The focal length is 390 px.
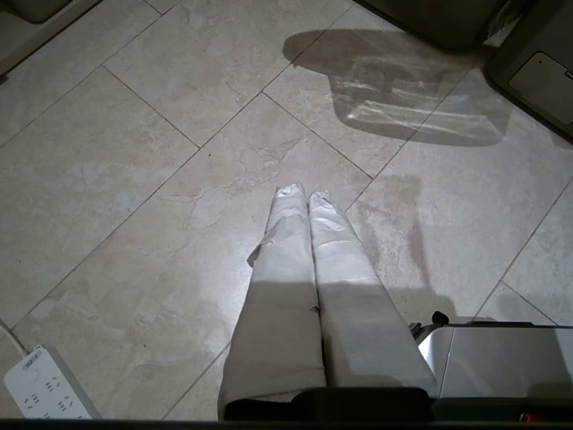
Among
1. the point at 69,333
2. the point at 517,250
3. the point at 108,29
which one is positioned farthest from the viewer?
the point at 108,29

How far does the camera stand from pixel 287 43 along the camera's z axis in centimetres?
96.6

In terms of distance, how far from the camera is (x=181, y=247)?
791 mm

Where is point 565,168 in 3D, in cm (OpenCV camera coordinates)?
(64.2, -10.6, 90.6)

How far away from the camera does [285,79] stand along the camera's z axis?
3.064ft

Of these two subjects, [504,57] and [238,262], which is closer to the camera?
[238,262]

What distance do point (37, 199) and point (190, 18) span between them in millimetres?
575

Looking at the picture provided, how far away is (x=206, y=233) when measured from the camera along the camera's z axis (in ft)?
2.639

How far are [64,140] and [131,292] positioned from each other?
382 millimetres

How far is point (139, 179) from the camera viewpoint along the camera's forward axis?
0.828 meters

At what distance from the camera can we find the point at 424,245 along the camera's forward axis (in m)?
0.829

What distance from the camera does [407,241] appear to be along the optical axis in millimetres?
829

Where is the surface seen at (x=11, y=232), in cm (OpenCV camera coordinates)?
(-57.3, 3.7, 77.3)

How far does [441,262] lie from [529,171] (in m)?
0.316

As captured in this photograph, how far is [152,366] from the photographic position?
28.23 inches

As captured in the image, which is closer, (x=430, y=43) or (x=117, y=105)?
(x=117, y=105)

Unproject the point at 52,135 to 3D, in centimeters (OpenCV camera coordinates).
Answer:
(-52.6, -17.9, 84.3)

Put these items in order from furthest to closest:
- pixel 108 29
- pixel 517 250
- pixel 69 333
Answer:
pixel 108 29 > pixel 517 250 > pixel 69 333

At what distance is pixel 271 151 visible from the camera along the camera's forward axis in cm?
87.3

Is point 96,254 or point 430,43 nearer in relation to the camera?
point 96,254

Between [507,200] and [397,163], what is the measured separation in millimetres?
255

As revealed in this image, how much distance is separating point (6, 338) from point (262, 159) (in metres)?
0.630

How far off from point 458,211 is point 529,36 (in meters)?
0.384
